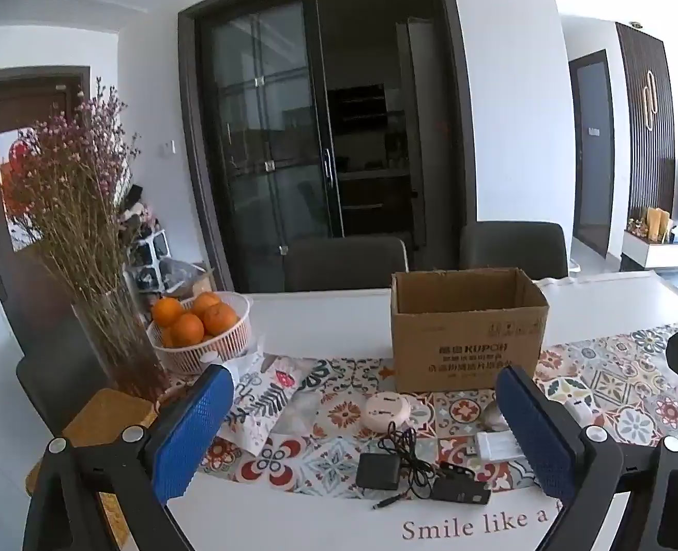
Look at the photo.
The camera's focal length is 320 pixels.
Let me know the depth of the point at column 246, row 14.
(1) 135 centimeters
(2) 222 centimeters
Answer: 1
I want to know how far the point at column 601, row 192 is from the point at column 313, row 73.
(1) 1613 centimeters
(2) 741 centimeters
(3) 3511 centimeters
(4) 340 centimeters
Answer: 4
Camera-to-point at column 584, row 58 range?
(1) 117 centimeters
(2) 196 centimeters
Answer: 2
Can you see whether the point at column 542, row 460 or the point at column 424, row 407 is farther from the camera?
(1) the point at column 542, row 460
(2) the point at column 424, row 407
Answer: 2
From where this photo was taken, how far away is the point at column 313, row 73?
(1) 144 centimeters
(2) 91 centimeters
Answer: 1
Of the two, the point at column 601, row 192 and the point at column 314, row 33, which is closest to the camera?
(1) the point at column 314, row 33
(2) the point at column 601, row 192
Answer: 1
